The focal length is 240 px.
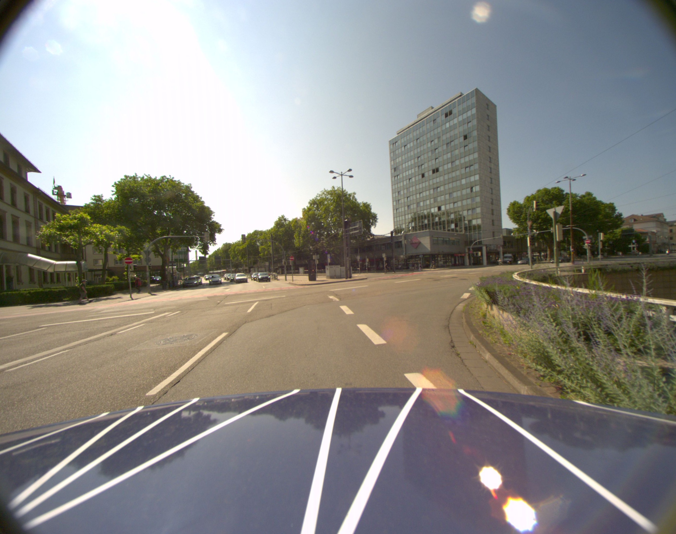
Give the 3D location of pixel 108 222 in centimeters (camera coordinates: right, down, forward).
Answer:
(-3246, -667, 3340)

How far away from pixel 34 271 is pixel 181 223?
1666 centimetres

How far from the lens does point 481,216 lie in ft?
193

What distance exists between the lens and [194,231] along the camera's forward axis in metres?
43.2

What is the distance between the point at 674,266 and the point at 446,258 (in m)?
47.5

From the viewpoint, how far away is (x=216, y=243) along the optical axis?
47.2 m

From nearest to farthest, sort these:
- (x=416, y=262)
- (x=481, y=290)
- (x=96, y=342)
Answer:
(x=481, y=290) → (x=96, y=342) → (x=416, y=262)

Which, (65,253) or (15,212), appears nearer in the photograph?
(15,212)

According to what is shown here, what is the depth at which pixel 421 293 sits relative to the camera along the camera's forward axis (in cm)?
1259

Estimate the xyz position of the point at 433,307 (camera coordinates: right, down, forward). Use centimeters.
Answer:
(355, 142, 895)

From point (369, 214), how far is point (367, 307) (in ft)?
167

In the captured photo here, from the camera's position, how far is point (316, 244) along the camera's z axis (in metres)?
67.2

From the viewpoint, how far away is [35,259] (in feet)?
76.3

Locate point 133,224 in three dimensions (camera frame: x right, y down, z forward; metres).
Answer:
(-30.92, -6.82, 35.58)

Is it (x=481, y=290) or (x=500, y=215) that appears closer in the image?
(x=481, y=290)

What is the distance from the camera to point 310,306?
33.1ft

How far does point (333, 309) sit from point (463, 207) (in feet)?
213

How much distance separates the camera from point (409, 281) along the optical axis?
19147 millimetres

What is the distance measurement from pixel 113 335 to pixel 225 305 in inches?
207

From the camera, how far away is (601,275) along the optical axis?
12.1m

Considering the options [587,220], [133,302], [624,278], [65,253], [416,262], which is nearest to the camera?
[624,278]

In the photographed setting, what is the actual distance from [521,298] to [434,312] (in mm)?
4106

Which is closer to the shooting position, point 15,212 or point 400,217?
point 15,212
